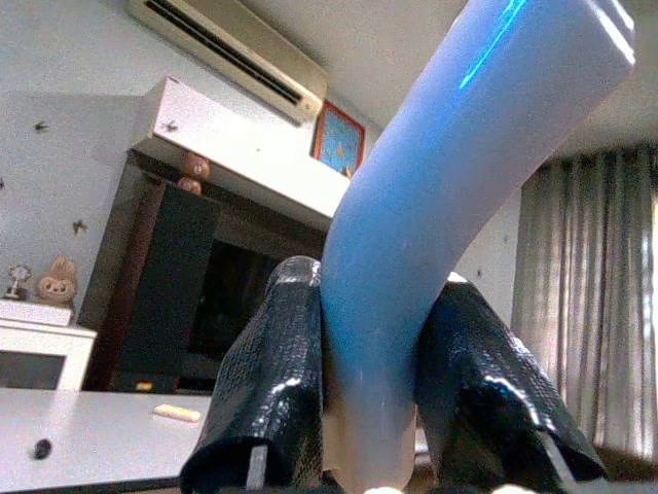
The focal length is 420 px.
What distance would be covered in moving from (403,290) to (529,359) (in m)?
0.021

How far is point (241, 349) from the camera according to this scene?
0.204 ft

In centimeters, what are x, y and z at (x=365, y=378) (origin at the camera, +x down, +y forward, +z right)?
(2.5, 7.5, 0.7)

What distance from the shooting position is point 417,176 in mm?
63

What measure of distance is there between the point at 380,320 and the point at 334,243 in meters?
0.015

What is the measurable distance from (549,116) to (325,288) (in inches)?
1.76

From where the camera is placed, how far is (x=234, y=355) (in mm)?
62

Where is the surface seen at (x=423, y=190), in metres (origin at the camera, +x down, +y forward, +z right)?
(-0.008, 0.064, 0.014)

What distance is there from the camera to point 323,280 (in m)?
0.074

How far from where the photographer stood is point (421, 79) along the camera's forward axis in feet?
0.218

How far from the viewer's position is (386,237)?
0.216 feet

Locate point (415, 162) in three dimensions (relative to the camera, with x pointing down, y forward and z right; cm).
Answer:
(-1.2, 6.4, 1.3)

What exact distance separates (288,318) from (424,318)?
0.080 feet

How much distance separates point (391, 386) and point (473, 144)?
0.147ft

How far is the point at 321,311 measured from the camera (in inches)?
2.95

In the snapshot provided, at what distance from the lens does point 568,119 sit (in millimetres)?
64

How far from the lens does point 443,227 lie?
0.215 ft
